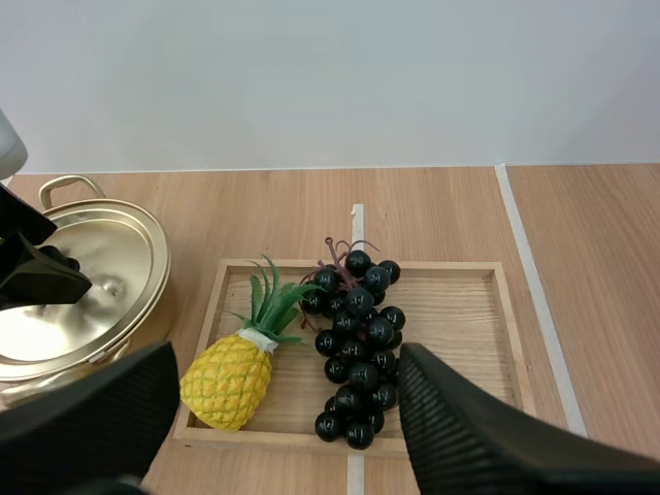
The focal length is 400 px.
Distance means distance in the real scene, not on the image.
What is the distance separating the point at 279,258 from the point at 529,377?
24.9 centimetres

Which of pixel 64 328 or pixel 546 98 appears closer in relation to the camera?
pixel 64 328

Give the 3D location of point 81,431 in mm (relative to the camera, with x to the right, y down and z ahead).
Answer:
(-47, 34, 74)

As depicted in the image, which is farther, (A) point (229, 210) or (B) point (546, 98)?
(A) point (229, 210)

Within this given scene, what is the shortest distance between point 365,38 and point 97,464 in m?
0.36

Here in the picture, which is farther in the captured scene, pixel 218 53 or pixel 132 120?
pixel 132 120

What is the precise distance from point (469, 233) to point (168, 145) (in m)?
0.35

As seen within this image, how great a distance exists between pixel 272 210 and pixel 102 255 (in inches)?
6.96

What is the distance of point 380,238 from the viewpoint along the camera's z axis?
1.354 ft

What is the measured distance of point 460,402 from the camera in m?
0.08

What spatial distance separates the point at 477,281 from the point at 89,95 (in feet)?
1.42

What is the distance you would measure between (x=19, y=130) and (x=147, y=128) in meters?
0.15

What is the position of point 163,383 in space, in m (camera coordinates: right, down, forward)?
(-0.045, 0.035, 0.106)

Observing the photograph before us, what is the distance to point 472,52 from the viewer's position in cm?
35.5

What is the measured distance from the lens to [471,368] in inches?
12.59

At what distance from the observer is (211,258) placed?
1.356ft

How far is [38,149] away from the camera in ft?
1.56

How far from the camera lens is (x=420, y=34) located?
0.34 metres

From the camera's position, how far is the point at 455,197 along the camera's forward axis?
0.44 m

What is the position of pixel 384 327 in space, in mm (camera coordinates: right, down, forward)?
(38, 55, 292)

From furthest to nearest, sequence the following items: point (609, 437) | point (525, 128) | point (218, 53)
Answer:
point (525, 128)
point (218, 53)
point (609, 437)

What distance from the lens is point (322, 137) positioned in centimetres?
44.3

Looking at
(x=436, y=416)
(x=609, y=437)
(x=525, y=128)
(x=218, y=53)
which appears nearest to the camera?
(x=436, y=416)
